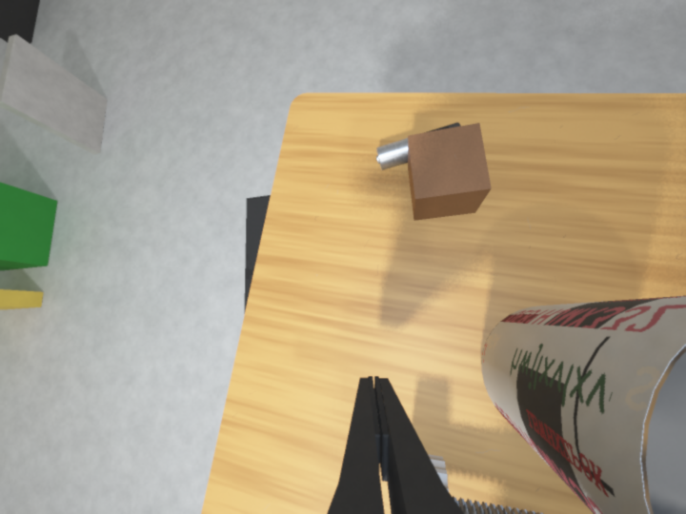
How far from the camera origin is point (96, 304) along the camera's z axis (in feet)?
4.17

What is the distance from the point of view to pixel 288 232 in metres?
0.20

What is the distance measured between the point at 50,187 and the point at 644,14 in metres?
2.53

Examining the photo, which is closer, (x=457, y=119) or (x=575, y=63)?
(x=457, y=119)

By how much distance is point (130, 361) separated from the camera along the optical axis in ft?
3.89

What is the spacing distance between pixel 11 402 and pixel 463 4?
2.47m

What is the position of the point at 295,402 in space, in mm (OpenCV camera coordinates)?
(-28, 86, 178)

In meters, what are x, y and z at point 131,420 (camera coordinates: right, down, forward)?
(-0.801, 0.620, 1.137)

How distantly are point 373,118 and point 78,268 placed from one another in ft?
5.40

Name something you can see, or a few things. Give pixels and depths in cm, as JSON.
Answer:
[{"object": "can", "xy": [599, 397], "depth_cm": 6.2}, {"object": "cube", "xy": [447, 171], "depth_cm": 14.9}]

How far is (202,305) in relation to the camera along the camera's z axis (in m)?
1.17

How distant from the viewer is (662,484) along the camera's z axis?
0.05 metres

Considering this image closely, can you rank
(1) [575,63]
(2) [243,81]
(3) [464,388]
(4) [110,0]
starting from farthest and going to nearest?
(4) [110,0] → (2) [243,81] → (1) [575,63] → (3) [464,388]

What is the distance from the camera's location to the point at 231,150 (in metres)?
1.27

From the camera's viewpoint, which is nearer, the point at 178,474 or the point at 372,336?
the point at 372,336

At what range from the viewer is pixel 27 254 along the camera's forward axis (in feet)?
4.24

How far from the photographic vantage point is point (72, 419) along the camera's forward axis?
1.19 meters

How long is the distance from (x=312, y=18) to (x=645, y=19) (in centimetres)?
122.3
